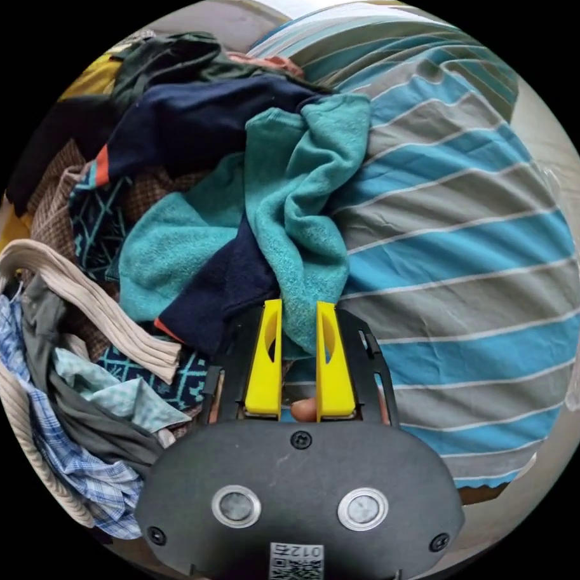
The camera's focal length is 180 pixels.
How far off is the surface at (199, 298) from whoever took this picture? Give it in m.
0.150 metres or so.
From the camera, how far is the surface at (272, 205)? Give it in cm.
The surface at (272, 205) sits about 15.0 centimetres away.
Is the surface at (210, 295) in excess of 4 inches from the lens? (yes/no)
yes
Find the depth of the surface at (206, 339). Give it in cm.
Looks like 14.5 centimetres.
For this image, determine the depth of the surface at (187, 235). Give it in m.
Roughly 0.157 metres.
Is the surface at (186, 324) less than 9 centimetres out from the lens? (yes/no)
no
